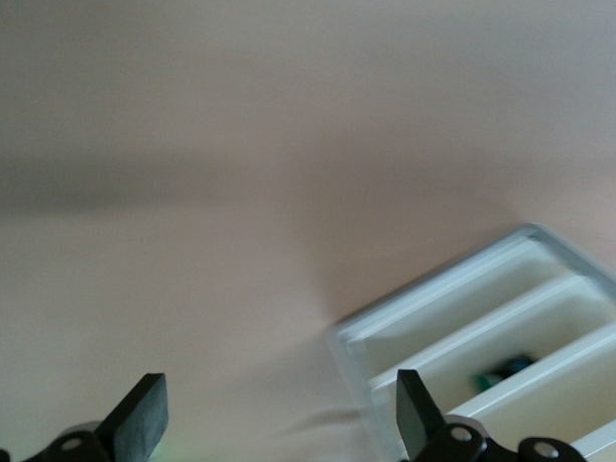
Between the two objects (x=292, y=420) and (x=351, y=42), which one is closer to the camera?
(x=351, y=42)

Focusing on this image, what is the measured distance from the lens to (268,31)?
10.84 inches

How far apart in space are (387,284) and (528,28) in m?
0.29

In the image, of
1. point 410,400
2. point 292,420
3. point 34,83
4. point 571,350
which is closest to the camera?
point 410,400

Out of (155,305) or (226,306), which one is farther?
(226,306)

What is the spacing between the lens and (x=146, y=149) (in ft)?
0.98

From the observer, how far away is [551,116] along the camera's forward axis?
38.7 cm

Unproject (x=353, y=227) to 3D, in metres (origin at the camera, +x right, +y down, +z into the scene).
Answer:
(0.046, -0.004, 0.399)

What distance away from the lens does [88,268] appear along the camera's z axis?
34.3 centimetres

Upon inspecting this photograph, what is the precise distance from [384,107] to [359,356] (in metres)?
0.28

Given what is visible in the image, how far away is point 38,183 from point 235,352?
0.898ft

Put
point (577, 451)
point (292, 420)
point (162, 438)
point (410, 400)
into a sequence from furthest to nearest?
point (292, 420), point (162, 438), point (410, 400), point (577, 451)

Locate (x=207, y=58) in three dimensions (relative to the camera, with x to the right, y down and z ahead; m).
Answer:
(-0.071, -0.122, 0.274)

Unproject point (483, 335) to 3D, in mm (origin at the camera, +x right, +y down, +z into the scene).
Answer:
(199, 119, 441)

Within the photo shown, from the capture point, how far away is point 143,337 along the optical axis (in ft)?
1.34

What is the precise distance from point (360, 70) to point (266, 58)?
0.08 metres

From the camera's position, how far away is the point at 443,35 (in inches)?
12.29

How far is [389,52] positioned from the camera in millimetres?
308

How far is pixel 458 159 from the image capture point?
0.39 m

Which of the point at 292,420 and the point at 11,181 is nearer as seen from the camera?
the point at 11,181

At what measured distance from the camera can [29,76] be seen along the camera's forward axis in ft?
0.82

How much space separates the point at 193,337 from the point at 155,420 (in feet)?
0.99

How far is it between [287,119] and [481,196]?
0.24 meters
